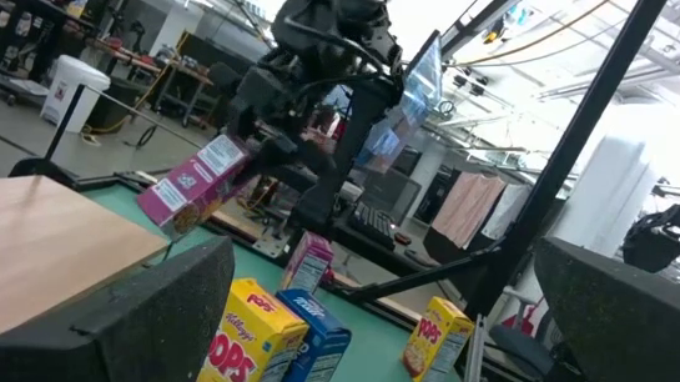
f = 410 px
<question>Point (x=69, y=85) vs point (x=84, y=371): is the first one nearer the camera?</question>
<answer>no</answer>
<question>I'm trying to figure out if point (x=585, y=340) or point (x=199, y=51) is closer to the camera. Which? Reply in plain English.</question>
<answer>Of point (x=585, y=340) and point (x=199, y=51), the one in front from the camera's view is point (x=585, y=340).</answer>
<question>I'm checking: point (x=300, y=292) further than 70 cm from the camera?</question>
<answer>no</answer>
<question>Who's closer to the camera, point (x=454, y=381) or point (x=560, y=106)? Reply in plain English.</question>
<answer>Comparing point (x=454, y=381) and point (x=560, y=106), the smaller distance from the camera belongs to point (x=454, y=381).</answer>
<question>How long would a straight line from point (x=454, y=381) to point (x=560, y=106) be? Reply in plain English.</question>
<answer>A string stretched from point (x=454, y=381) to point (x=560, y=106) would measure 435.8 cm.</answer>
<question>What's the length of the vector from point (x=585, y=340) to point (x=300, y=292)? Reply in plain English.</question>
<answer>As the crow flies, point (x=585, y=340) to point (x=300, y=292) is 32.3 cm.</answer>
